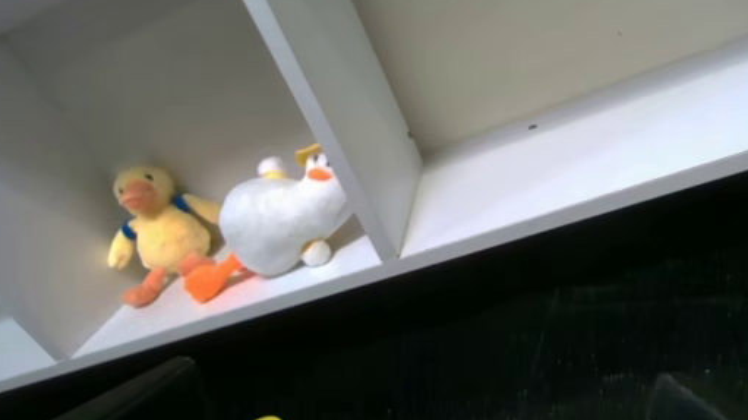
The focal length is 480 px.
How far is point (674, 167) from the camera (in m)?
0.289
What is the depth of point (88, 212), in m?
0.462
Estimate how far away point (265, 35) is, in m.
0.270
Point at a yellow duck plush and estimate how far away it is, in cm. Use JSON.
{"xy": [163, 233], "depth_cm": 45.5}
